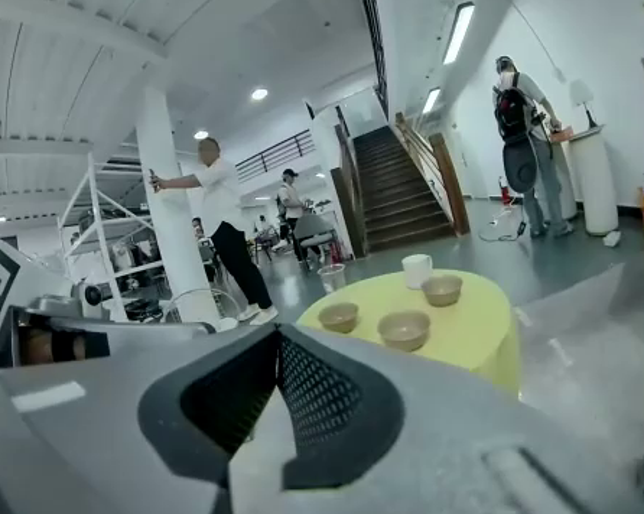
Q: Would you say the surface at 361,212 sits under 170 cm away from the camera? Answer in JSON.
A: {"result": false}
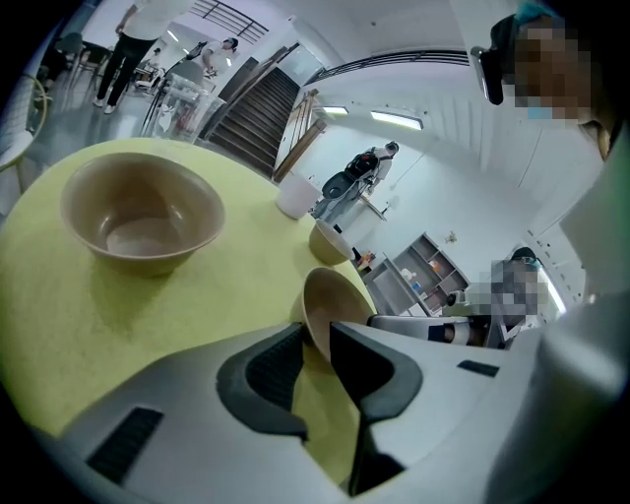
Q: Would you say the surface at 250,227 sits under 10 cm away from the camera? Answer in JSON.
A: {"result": false}
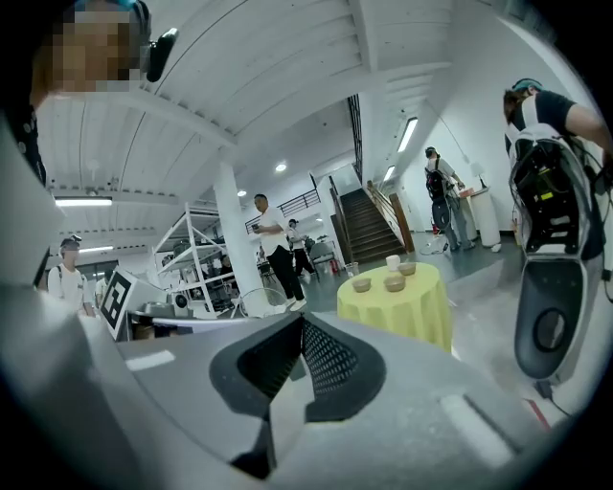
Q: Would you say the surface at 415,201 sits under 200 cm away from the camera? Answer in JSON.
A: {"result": false}
